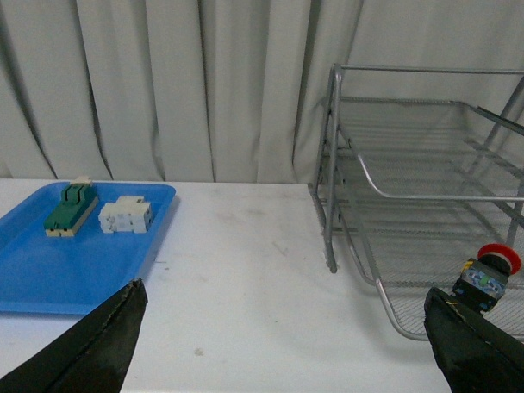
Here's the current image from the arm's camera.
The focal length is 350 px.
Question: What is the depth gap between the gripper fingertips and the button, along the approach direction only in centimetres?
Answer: 16.1

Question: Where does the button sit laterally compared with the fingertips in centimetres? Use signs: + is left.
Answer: -21.1

